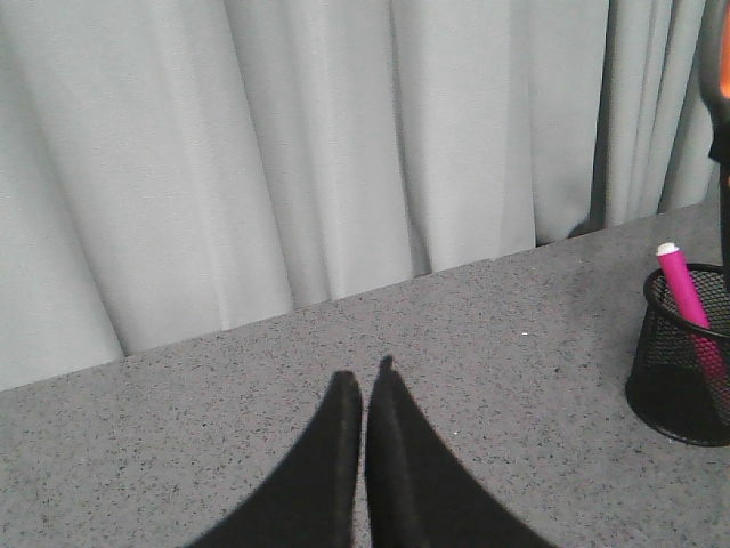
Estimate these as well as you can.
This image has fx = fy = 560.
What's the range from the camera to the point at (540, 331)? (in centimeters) ~50.5 centimeters
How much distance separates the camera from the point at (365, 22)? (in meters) ~0.466 meters
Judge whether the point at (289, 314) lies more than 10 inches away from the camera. yes
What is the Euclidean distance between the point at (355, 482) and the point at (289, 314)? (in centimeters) ~48.0 centimeters
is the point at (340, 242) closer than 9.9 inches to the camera no
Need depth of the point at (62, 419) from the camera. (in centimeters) ~44.2 centimeters
